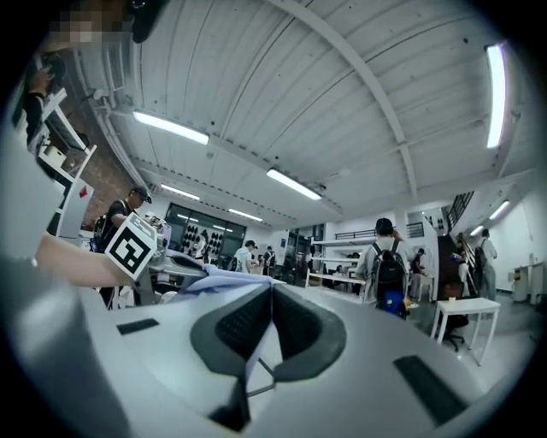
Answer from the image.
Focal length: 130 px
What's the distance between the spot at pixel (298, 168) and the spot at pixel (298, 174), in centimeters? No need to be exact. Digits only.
16
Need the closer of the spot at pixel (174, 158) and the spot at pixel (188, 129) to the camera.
spot at pixel (188, 129)
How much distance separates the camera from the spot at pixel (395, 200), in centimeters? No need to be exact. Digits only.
225
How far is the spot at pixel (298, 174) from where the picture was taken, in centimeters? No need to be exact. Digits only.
245
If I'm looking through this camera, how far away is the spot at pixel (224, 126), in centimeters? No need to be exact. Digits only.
157
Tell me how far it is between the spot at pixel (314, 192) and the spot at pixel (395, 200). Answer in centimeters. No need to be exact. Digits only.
194
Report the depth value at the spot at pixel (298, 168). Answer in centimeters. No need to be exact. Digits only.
230
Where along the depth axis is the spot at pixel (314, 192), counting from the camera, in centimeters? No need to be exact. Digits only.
234
